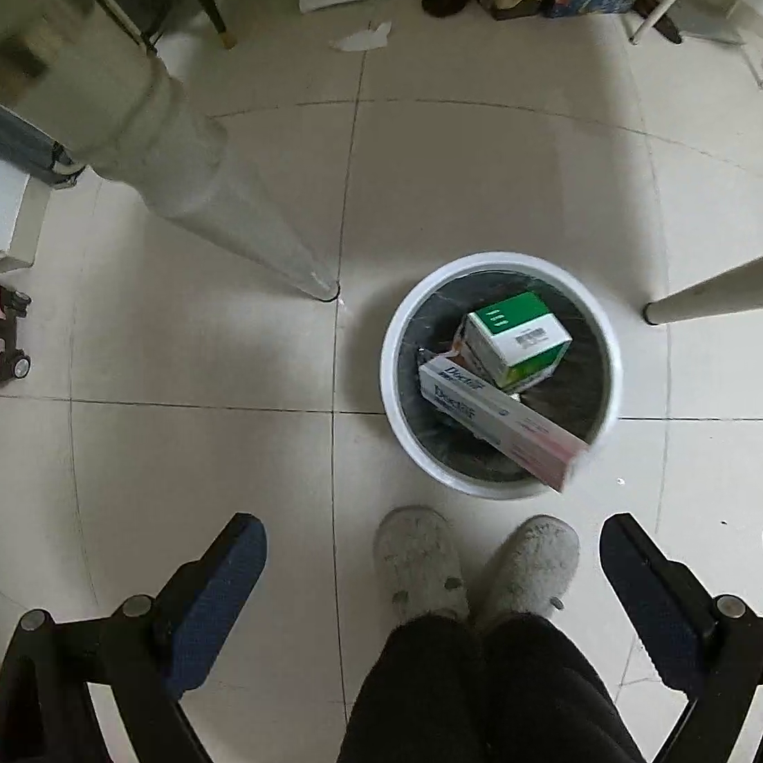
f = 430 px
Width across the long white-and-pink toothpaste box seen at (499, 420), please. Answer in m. Around 0.054 meters.
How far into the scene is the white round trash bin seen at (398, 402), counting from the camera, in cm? Around 41.5 centimeters.
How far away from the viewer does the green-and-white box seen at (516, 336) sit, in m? Around 0.422 meters.
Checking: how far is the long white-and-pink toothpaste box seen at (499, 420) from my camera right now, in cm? Around 40.7 centimeters.
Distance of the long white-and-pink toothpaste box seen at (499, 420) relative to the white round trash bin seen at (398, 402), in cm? Around 10.0 centimeters.
